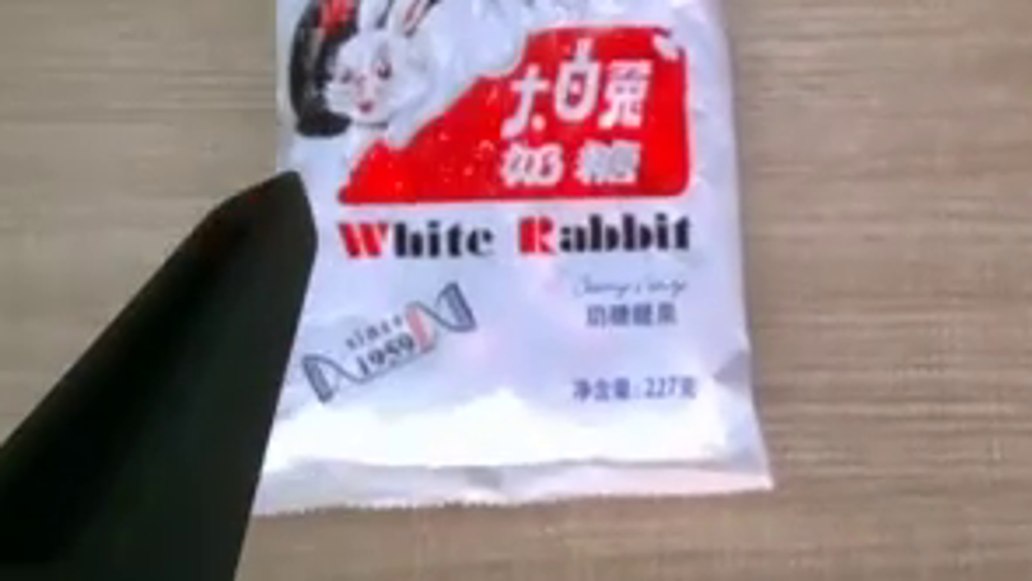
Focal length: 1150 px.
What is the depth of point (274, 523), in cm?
32.2
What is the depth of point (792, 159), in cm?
32.0
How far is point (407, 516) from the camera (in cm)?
31.9
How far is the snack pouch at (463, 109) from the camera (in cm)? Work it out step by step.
Real span ≈ 11.6 cm
Edge pixels: (281, 114), (729, 102)
Span in pixels = sqrt((729 - 281)^2 + (114 - 102)^2) = 448 px
Depth = focal length * real span / span in pixels = 1150 * 11.6 / 448 = 29.8 cm
